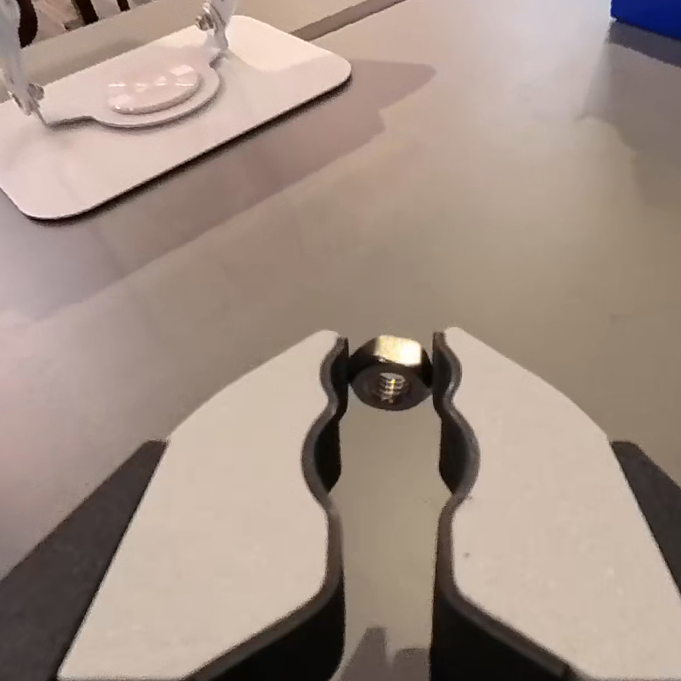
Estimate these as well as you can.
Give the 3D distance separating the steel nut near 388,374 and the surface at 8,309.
Estimated: 249 mm.
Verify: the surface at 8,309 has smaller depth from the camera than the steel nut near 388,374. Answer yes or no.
No
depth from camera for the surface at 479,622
The depth is 65 mm.
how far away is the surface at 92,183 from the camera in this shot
I'd estimate 373 mm.
